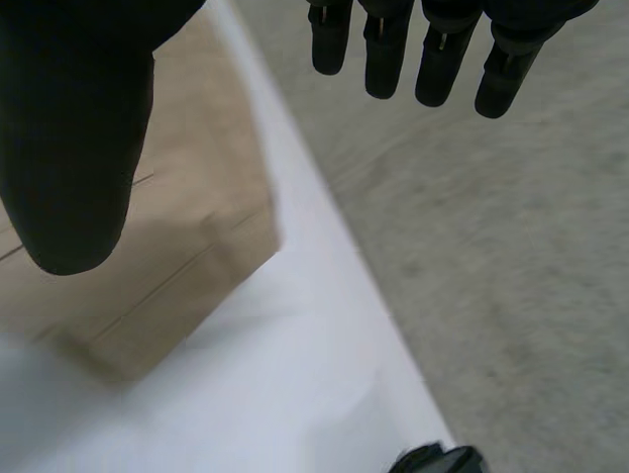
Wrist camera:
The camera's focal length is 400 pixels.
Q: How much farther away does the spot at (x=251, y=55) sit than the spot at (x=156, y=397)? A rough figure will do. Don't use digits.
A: Fifty-three centimetres
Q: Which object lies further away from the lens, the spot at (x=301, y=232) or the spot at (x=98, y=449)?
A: The spot at (x=301, y=232)
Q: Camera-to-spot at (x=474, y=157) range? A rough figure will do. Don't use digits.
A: Sixty-three centimetres
